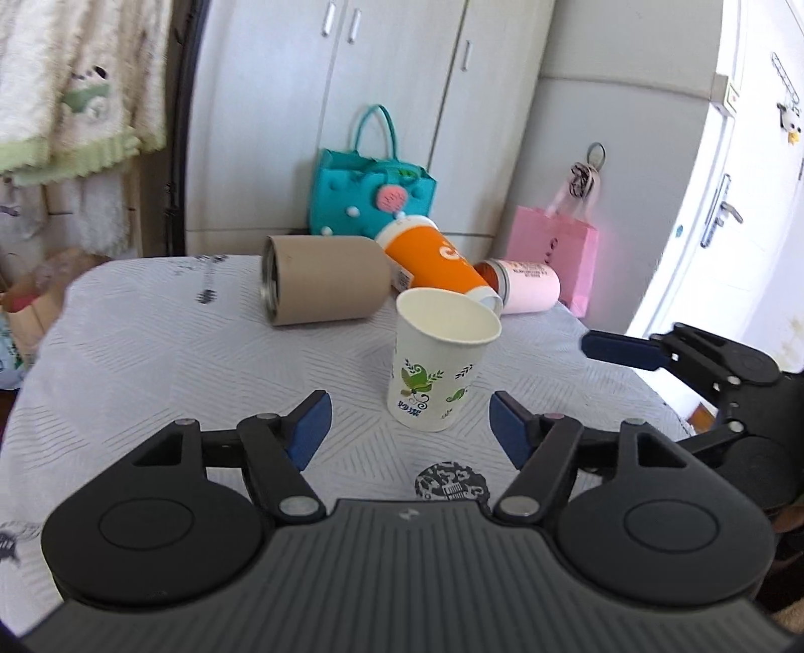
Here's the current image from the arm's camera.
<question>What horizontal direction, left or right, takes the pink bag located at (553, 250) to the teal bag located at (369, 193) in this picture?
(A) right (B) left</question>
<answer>B</answer>
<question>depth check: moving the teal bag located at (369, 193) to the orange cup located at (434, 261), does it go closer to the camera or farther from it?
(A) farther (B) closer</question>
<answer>B</answer>
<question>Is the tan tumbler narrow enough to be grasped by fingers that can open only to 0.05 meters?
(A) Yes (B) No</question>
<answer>B</answer>
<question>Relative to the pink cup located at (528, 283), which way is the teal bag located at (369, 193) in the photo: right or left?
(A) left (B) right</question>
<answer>A</answer>
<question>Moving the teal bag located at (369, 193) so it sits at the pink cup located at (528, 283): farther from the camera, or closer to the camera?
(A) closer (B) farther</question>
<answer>A</answer>
